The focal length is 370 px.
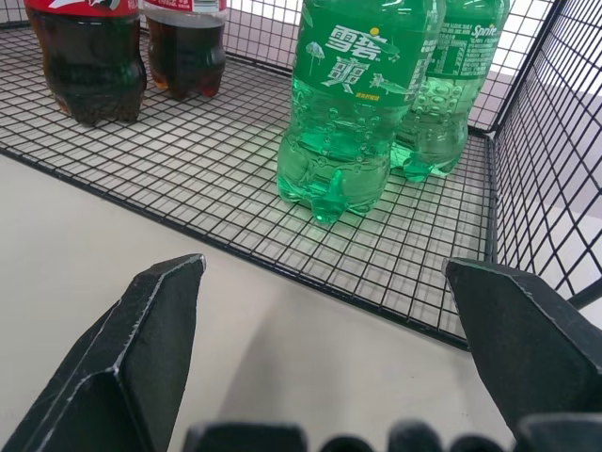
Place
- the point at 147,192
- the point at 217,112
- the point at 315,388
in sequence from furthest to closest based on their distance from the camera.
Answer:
1. the point at 217,112
2. the point at 147,192
3. the point at 315,388

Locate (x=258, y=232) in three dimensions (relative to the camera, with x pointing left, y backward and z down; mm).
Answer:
(21, -198, 3)

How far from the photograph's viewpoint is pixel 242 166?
9.84 inches

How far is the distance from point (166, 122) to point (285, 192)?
131 millimetres

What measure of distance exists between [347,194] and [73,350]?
0.156 meters

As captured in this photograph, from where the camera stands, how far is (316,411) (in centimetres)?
13.1

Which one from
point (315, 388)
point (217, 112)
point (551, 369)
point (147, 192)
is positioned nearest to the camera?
point (551, 369)

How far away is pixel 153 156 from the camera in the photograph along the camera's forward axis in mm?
240

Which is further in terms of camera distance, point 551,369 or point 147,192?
point 147,192

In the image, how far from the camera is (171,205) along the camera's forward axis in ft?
0.662

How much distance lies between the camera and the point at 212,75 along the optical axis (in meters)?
0.310

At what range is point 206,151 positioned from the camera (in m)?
0.258

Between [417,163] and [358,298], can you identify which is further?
[417,163]

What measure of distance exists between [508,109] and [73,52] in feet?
1.168

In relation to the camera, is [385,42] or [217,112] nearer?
[385,42]

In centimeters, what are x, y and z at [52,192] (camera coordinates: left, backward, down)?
(13.1, -19.4, -1.8)

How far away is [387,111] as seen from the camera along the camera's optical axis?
175mm

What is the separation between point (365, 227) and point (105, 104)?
0.612ft

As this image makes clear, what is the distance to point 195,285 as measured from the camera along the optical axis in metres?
0.092

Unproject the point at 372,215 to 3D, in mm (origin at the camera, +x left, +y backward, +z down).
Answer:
(-47, -233, -7)

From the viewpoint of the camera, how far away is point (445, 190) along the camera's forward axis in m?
0.270

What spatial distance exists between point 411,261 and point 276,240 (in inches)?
2.90

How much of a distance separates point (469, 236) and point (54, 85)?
276mm
